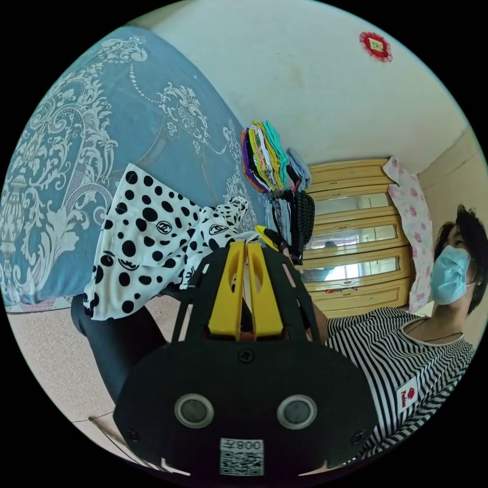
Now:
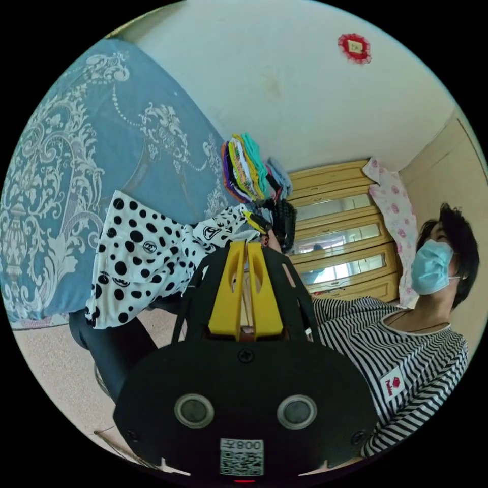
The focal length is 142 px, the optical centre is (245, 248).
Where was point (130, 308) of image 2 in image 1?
[137, 295]
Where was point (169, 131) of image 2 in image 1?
[189, 112]
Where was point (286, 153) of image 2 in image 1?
[306, 145]
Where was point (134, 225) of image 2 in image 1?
[148, 202]
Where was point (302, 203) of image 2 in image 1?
[320, 197]
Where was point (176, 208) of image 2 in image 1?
[194, 189]
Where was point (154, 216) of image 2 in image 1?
[170, 194]
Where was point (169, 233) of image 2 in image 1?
[186, 214]
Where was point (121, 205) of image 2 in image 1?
[135, 179]
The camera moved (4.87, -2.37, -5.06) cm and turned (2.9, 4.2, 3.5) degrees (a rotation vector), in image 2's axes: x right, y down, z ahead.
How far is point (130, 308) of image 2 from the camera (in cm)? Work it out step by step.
Match in image 1: (137, 295)
Lens distortion: too large to triangulate
Depth by eye ≈ 29.6 cm
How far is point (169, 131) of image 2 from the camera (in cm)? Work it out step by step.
Match in image 1: (189, 112)
Lens distortion: too large to triangulate
Depth by eye ≈ 56.3 cm
